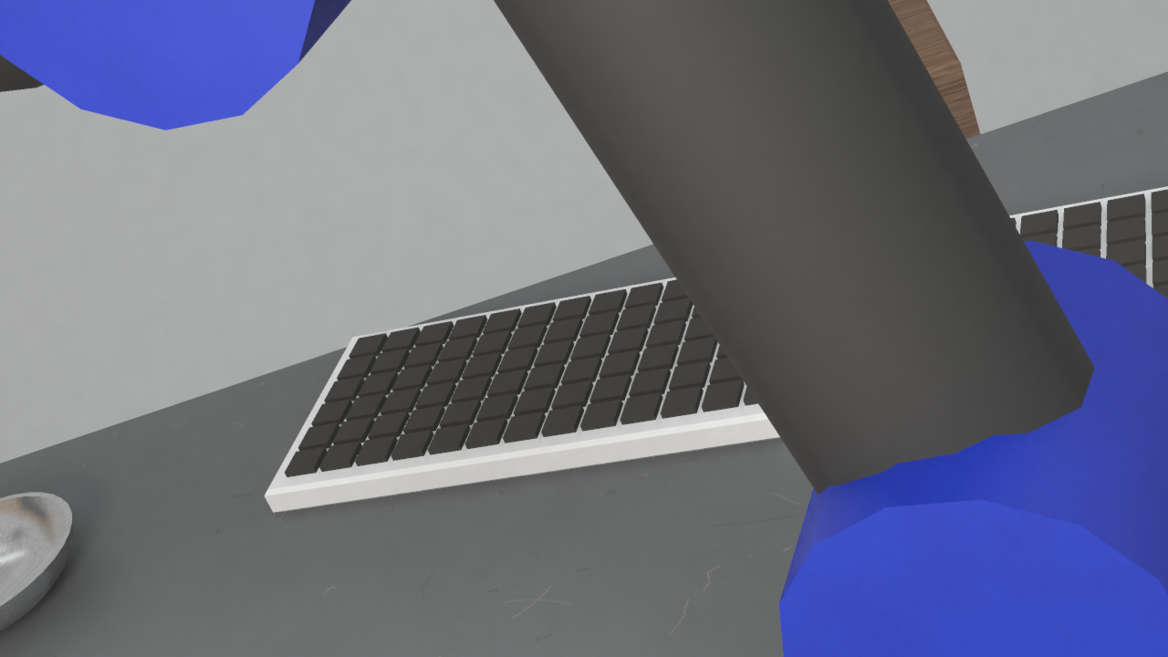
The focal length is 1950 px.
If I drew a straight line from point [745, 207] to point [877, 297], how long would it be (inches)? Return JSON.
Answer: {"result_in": 1.3}
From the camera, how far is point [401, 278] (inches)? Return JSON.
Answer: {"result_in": 112.8}
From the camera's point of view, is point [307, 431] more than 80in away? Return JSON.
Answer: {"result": false}
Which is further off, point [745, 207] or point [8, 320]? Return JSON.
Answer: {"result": "point [8, 320]"}
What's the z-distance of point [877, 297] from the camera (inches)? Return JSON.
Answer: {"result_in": 14.8}
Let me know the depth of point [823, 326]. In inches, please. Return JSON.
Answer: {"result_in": 14.9}
